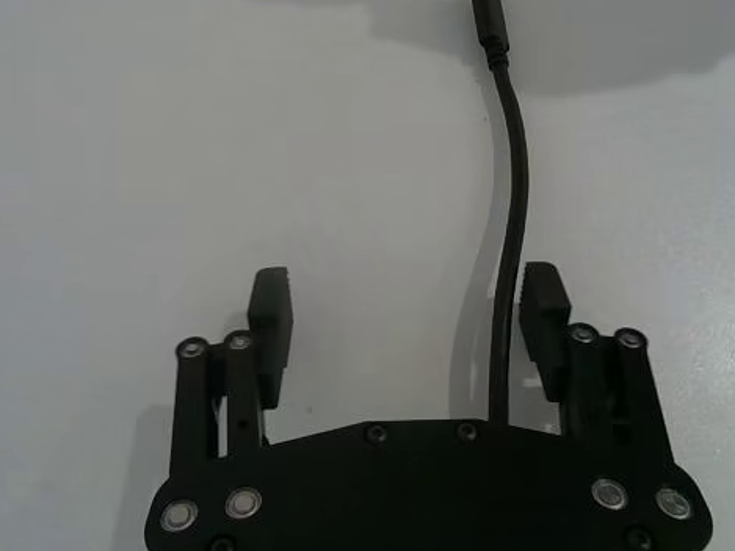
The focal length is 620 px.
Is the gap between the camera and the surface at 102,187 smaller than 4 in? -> no
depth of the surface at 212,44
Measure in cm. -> 23.2 cm or so.
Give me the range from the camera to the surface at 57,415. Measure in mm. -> Its depth is about 171 mm.
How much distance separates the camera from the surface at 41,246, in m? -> It's 0.193 m away.
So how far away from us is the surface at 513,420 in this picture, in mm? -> Somewhere near 172 mm.
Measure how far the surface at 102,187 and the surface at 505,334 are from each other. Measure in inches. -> Roughly 5.4 in in a straight line.
